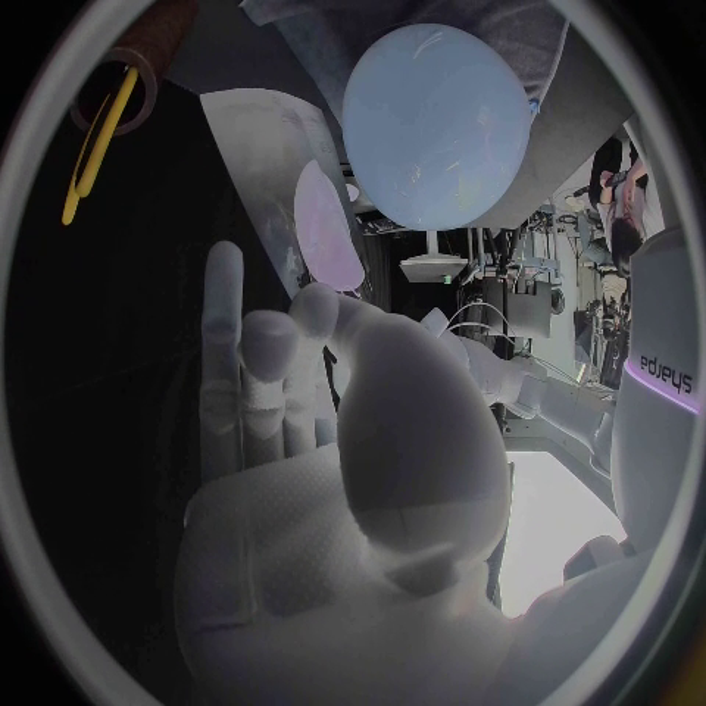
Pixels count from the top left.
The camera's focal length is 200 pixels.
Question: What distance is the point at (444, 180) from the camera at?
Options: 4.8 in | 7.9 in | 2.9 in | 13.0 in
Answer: 4.8 in

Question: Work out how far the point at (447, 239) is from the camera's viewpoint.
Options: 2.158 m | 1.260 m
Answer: 2.158 m

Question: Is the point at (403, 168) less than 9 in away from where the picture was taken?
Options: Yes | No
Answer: Yes

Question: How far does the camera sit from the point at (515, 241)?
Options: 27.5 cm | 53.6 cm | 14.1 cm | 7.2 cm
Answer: 53.6 cm

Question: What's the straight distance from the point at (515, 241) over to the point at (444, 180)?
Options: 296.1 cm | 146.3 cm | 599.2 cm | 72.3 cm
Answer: 72.3 cm

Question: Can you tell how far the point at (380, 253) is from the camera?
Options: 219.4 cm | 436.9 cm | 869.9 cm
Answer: 219.4 cm

